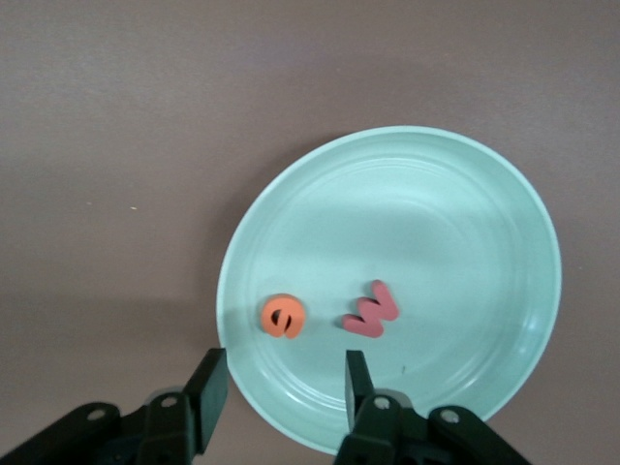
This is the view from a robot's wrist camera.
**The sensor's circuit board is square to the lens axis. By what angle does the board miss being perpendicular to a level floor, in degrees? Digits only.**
77

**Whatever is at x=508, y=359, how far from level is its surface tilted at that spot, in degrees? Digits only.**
38

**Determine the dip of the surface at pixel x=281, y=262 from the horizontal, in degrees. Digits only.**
11

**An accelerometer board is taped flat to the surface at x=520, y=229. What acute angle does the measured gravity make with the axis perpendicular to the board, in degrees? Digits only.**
40

